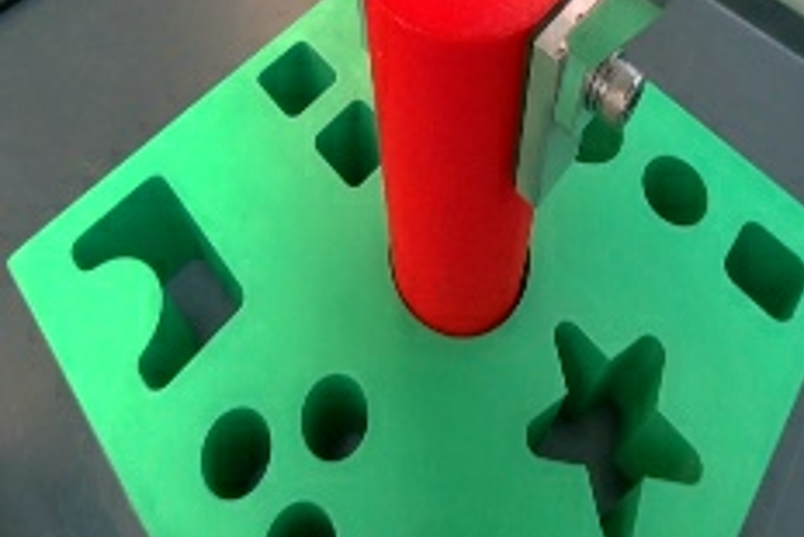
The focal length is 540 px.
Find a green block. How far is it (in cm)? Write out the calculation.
Pixel: (303, 459)
Edges: (68, 215), (750, 499)
Span in pixels = sqrt((750 - 68)^2 + (499 - 215)^2) = 739 px
True span ≈ 24.8 cm
Distance from the camera = focal length * true span / span in pixels = 540 * 24.8 / 739 = 18.1 cm
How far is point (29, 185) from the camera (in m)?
0.26
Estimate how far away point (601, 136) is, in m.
0.25
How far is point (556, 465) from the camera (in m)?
0.17
